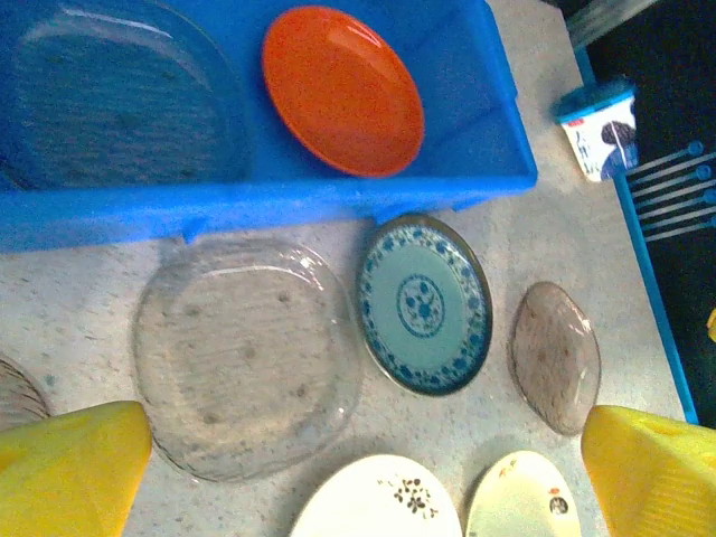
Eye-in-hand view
Distance of the blue plastic bin seen at (473, 159) relative to the orange plate seen at (344, 92) (cm)? Roughly is fine. -> 12 centimetres
Which is farther away in this picture, the cream plate seen at (384, 495) or the blue patterned plate seen at (423, 293)? -> The blue patterned plate
Not the length, the width: how wide is the orange plate seen at (344, 92) (cm)? Roughly is fine. -> 15 centimetres
What's the range from the camera to the orange plate seen at (344, 92) (cm)? Roughly is fine. -> 37 centimetres
